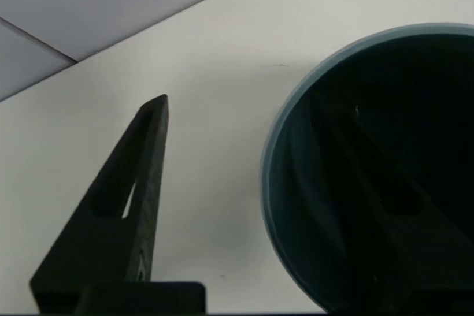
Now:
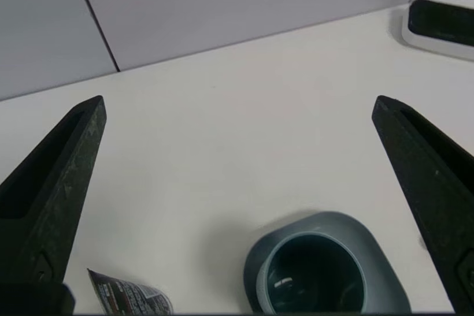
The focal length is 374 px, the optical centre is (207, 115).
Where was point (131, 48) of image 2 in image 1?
[74, 16]
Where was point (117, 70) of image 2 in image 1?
[73, 62]
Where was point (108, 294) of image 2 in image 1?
out of view
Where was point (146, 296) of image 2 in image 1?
out of view
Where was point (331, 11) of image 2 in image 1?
out of view
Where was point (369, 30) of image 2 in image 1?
out of view
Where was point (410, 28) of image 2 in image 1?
out of view
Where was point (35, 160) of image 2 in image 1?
on the gripper
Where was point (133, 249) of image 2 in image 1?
out of view
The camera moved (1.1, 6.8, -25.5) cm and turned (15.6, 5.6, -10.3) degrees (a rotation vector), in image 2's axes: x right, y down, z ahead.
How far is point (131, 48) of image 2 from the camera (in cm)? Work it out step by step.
In image 1: (74, 16)
Lens distortion: small
Corrected for the turn = (74, 16) rotated by (-15.6, -5.6, 10.3) degrees = (49, 93)
Disparity in x = 49 - 131 = -82 px
Pixels from centre = 49 - 207 = -158 px
Depth = (focal length × move right - pixels from centre × move ahead) / disparity = (374 × 1.1 - (-158) × (-25.5)) / (-82) = (411.4 - 4029) / (-82) = -3617.6 / (-82) = 44.1 cm
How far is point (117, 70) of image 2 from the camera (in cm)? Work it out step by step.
In image 1: (73, 62)
Lens distortion: small
Corrected for the turn = (73, 62) rotated by (-15.6, -5.6, 10.3) degrees = (35, 137)
Disparity in x = 35 - 117 = -82 px
Pixels from centre = 35 - 207 = -172 px
Depth = (focal length × move right - pixels from centre × move ahead) / disparity = (374 × 1.1 - (-172) × (-25.5)) / (-82) = (411.4 - 4386) / (-82) = -3974.6 / (-82) = 48.5 cm
